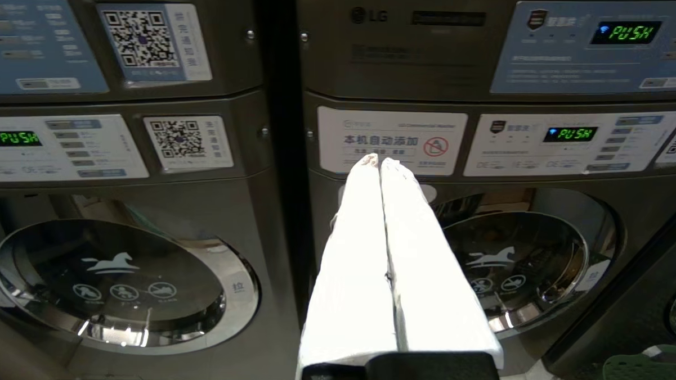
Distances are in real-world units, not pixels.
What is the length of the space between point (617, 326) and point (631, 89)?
2.482 feet

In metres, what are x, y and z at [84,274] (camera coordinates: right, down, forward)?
(-0.499, 0.167, 0.734)

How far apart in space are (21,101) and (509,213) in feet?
2.345

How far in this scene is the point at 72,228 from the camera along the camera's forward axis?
0.636 m

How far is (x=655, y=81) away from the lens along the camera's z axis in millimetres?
447

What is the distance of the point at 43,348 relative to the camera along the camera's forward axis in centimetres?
100.6

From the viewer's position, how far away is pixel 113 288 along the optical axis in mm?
761

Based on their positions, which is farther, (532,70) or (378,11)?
(532,70)

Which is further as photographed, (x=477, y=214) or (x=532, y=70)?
(x=477, y=214)

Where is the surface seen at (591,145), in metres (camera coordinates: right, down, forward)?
(0.360, -0.063, 0.515)

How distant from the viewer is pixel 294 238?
748mm

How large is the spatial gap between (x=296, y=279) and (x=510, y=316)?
521 mm

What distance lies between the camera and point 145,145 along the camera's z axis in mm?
509

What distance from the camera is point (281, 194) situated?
0.641 m

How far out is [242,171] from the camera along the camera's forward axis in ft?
1.837

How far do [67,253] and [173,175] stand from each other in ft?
1.066

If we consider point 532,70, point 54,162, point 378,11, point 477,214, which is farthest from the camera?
point 477,214

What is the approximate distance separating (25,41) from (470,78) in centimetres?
49.5

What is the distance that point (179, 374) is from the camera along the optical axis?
1.051 m

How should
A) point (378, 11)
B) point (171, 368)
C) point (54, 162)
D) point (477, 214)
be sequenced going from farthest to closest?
point (171, 368)
point (477, 214)
point (54, 162)
point (378, 11)

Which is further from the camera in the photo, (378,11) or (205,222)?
(205,222)

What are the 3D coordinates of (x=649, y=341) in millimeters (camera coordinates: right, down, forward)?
(806, 393, 929)

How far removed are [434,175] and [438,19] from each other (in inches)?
8.92
